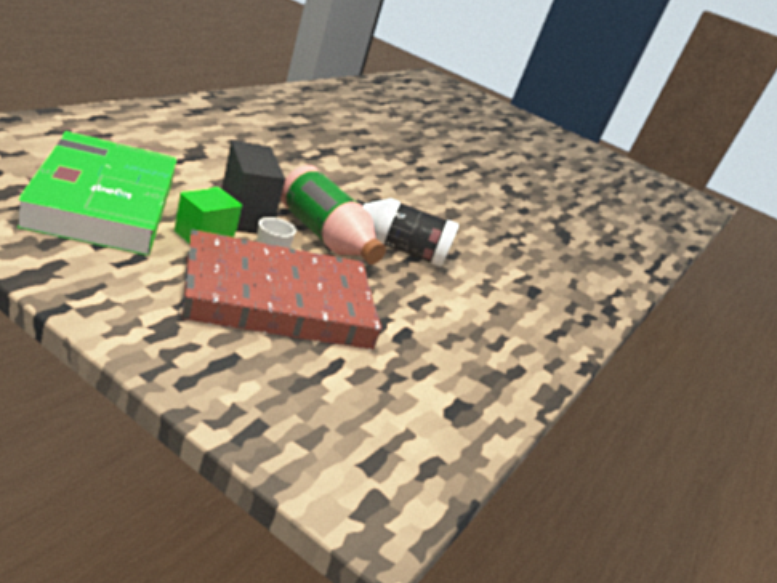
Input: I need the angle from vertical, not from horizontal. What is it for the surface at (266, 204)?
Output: 0 deg
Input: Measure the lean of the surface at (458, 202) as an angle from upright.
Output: 90 deg
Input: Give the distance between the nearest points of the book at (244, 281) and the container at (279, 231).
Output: 27 mm
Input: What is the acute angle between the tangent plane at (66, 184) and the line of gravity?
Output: 90 deg
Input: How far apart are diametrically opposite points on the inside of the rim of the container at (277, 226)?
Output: 42 mm
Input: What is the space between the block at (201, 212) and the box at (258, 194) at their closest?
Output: 15 mm
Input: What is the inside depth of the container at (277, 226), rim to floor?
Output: 27 mm
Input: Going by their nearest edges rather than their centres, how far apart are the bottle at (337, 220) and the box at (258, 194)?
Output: 21 mm
